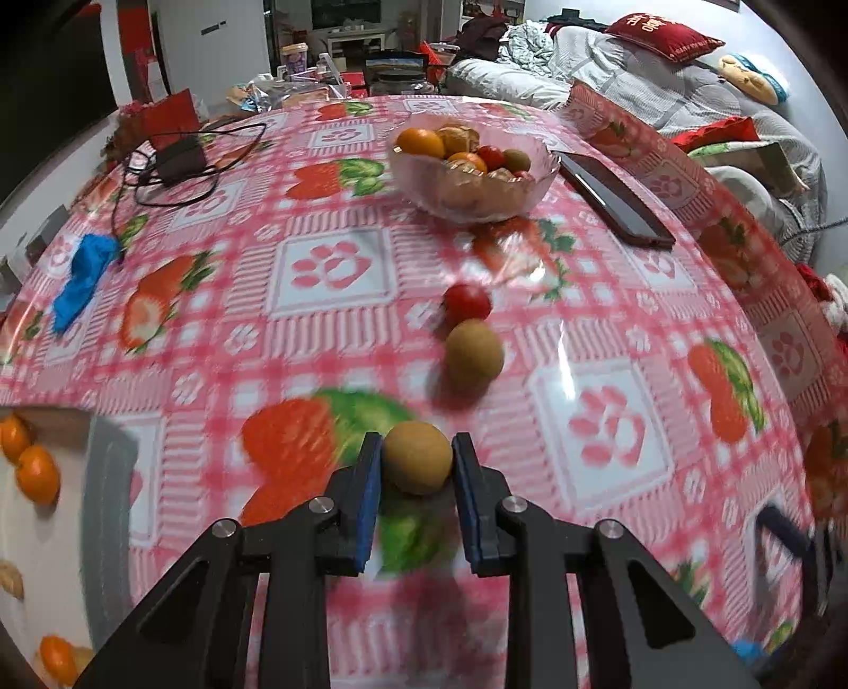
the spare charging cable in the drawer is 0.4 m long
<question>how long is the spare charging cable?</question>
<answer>0.4 m</answer>
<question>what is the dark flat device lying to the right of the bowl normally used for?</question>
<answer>it looks like a phone, which is normally used for calls, messages and apps.</answer>
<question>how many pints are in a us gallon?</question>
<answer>8 pints</answer>
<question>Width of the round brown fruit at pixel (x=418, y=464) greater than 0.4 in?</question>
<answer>yes</answer>
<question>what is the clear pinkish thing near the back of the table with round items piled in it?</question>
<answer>it's a see-through bowl holding small fruit.</answer>
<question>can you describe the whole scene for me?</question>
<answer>a black gripper is reaching over a table covered with a pink and white checked cloth printed with strawberries and paw prints. there's a bowl of small fruit, a phone-like device, a black cable and a tray with some orange fruit on the table. behind it is a cluttered room with a sofa covered in striped fabric and a red cushion.</answer>
